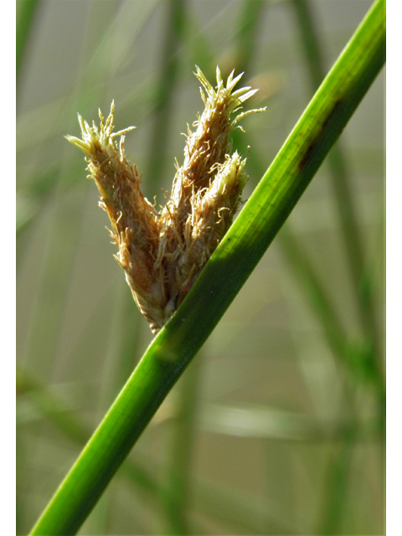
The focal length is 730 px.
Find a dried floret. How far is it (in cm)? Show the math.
Pixel: (187, 208)
Opposite edges: (139, 308), (217, 69)
Span in pixels = sqrt((217 - 139)^2 + (308 - 69)^2) = 251 px
True span ≈ 1.5 cm
Distance = focal length * true span / span in pixels = 730 * 1.5 / 251 = 4.4 cm
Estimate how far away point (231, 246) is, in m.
0.042
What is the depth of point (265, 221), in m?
0.041
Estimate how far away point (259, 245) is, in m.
0.041
